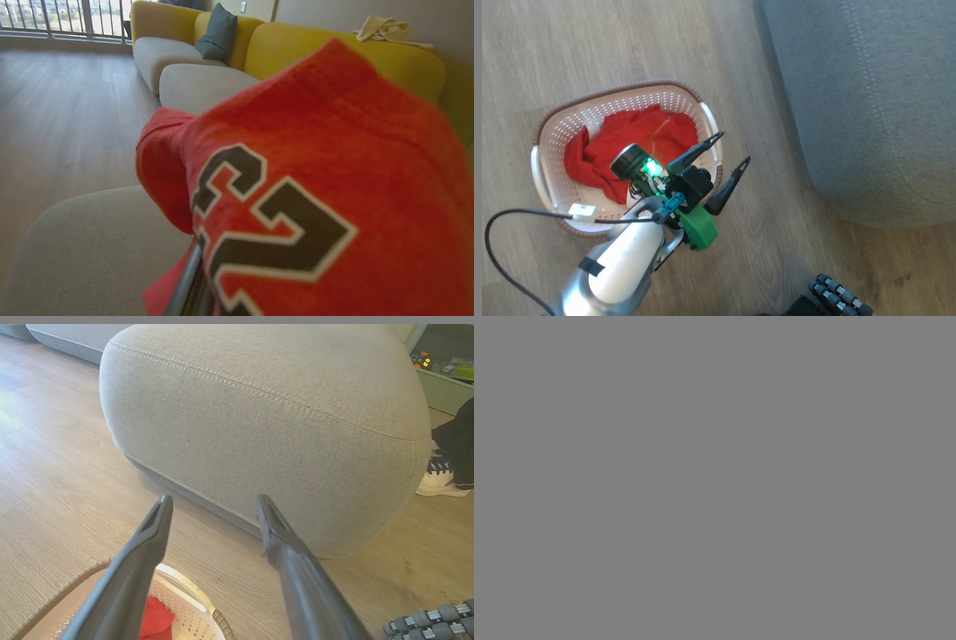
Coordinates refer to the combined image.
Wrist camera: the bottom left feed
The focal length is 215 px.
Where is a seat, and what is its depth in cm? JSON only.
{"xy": [270, 412], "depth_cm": 26.7}
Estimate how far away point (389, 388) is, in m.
0.268
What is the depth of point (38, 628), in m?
0.234
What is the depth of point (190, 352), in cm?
30.9
